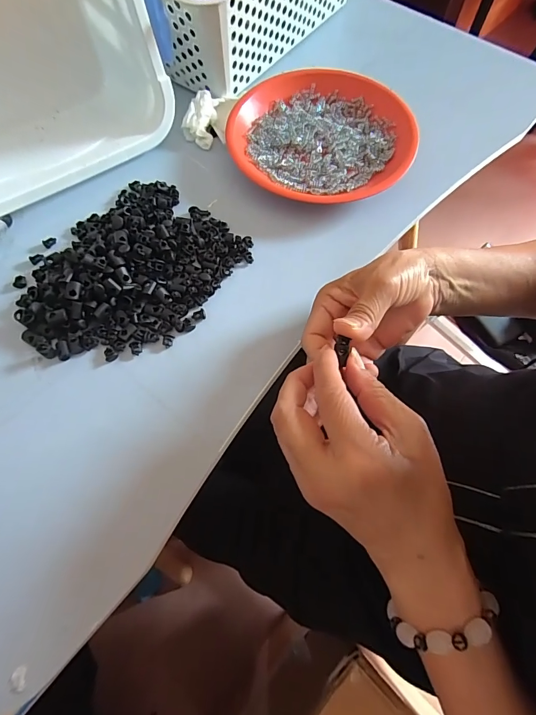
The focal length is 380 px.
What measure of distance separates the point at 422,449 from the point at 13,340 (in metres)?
0.319

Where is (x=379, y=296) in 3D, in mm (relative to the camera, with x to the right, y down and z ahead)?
(77, -43, 256)

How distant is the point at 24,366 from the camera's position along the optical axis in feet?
1.014

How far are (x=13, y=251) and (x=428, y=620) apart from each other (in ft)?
1.412

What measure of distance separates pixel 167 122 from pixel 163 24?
84 mm

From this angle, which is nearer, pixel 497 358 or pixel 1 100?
pixel 1 100

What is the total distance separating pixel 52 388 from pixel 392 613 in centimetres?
28.7

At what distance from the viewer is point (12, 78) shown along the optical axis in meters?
0.379

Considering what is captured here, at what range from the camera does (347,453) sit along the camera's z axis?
196 mm

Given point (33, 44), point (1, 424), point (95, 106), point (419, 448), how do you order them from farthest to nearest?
point (95, 106) → point (33, 44) → point (1, 424) → point (419, 448)

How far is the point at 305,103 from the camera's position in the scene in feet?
1.331

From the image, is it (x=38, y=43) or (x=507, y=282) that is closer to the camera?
(x=507, y=282)

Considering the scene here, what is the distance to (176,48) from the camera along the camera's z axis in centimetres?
37.9

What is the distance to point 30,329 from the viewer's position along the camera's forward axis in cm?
31.5

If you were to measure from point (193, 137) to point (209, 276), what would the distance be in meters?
0.186

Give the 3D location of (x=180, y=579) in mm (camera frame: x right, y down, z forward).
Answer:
(-180, 454, 844)

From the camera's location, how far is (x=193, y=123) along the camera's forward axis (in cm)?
39.3

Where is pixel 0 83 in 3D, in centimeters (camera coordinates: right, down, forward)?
(-27.9, -28.8, 37.6)

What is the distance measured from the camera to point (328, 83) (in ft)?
1.325

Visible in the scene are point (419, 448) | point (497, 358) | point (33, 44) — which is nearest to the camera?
point (419, 448)

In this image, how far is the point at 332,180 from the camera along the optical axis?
372 mm

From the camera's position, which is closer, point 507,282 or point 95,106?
point 507,282

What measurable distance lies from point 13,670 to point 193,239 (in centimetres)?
31.9
